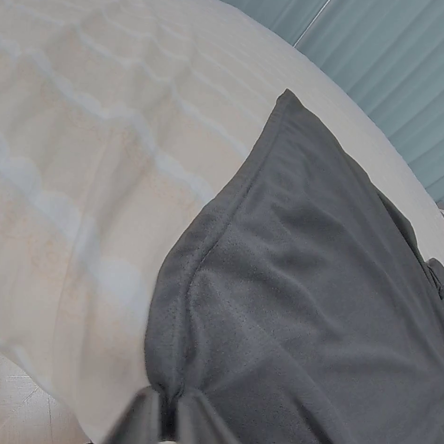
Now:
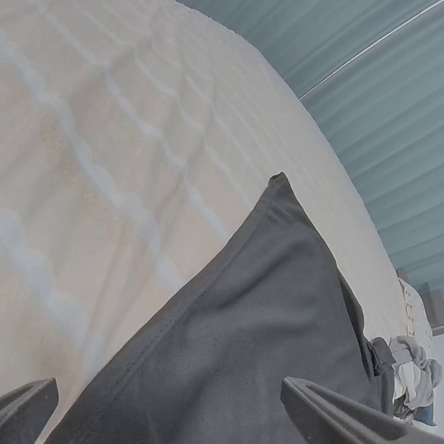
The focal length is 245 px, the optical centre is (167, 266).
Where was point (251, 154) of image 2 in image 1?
[248, 80]
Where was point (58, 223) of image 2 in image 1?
[42, 134]
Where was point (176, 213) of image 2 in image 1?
[171, 119]
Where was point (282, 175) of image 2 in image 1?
[288, 91]
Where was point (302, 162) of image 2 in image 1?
[307, 91]
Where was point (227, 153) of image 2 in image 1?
[220, 78]
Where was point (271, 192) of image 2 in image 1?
[280, 108]
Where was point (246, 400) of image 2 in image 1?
[301, 306]
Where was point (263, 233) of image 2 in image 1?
[277, 139]
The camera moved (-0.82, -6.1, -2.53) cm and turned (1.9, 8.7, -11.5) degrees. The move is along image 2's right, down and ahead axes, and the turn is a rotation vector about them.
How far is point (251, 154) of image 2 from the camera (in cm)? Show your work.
Same point in image 1: (248, 80)
Lens distortion: too large to triangulate
Depth by eye ≈ 33.3 cm
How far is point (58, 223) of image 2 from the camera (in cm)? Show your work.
Same point in image 1: (42, 134)
Lens distortion: too large to triangulate
Depth by eye ≈ 13.8 cm
